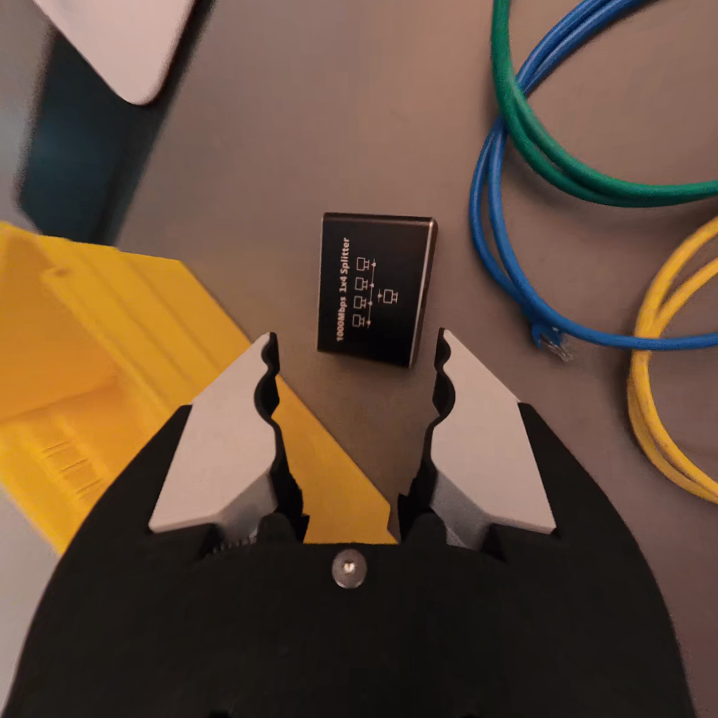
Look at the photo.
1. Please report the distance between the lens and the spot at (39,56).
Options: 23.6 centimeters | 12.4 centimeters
23.6 centimeters
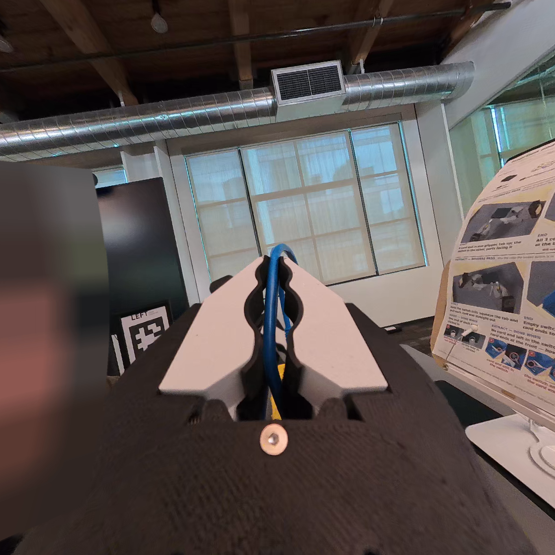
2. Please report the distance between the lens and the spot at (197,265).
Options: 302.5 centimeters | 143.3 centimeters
302.5 centimeters
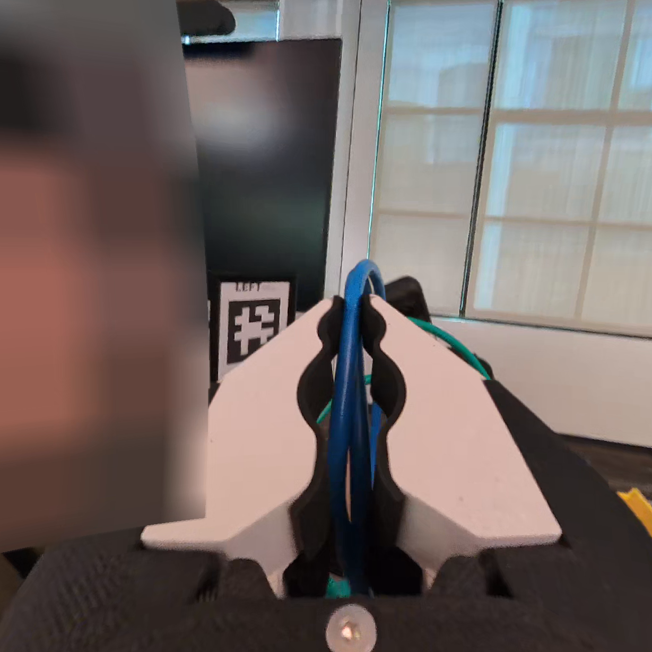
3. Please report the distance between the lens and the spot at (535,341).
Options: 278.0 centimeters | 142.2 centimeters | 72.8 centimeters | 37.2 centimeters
278.0 centimeters
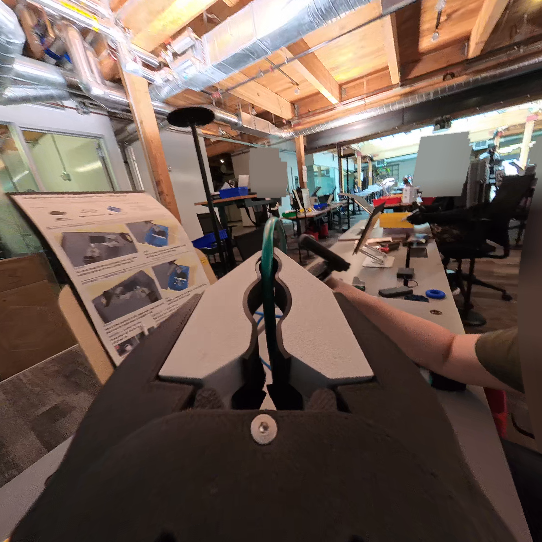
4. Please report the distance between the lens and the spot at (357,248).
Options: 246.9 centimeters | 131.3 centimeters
131.3 centimeters
